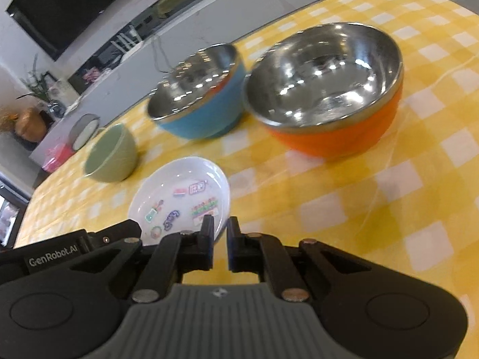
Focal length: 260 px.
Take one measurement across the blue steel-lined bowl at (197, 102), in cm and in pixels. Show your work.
Actual span ≈ 10.6 cm
Edge pixels: (169, 131), (242, 60)
Span in the image = √((242 - 169)² + (131 - 60)²) = 102 px
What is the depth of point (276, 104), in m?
0.207
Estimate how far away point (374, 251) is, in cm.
13.8
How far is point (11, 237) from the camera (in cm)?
184.6
